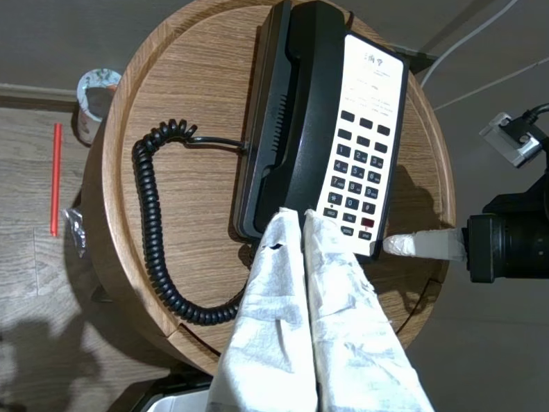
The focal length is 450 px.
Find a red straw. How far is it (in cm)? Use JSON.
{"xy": [57, 126], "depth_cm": 92.7}
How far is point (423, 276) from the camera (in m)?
0.530
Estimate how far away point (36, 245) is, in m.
0.889
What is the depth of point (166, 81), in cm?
40.6
